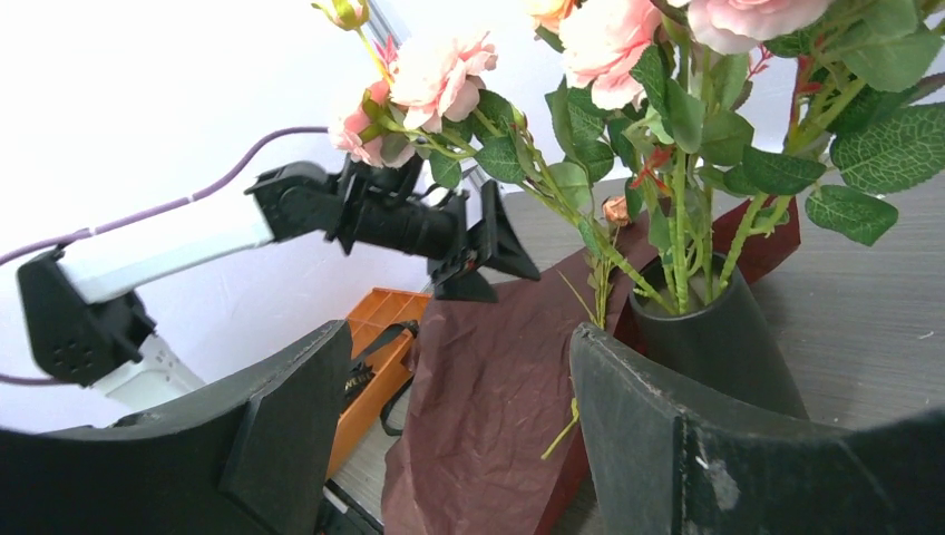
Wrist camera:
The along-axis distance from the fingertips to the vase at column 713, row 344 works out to 7.7 centimetres.
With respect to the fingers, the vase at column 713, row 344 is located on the right.
